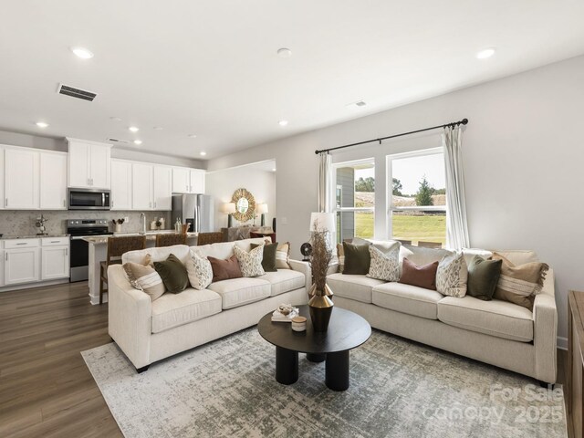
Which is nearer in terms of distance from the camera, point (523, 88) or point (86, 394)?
point (86, 394)

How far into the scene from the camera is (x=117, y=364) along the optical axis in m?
2.52

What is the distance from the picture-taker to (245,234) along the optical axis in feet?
25.7

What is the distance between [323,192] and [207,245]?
2.24 metres

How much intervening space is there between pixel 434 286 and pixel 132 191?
6.24 metres

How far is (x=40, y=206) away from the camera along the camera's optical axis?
17.1 feet

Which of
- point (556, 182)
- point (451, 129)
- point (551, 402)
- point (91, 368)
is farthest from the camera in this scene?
point (451, 129)

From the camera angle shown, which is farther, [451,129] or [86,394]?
[451,129]

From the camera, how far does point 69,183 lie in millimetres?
5445

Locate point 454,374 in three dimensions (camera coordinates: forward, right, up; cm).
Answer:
(238, 137, -131)

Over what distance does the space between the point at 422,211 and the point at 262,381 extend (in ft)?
10.1

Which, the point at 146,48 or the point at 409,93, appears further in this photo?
the point at 409,93

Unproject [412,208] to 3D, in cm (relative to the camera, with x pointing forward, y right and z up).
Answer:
(410, 175, 15)

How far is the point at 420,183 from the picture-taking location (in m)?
4.05

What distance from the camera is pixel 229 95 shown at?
3.63m

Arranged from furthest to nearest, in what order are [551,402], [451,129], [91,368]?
[451,129] → [91,368] → [551,402]

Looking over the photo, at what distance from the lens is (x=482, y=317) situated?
2453 mm

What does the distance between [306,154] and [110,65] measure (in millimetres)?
3250

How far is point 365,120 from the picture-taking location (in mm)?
4500

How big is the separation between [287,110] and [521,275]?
3427 millimetres

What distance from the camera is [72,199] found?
18.0 feet

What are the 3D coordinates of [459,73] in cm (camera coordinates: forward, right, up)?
(312, 184, 160)

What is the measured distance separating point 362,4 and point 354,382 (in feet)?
9.41
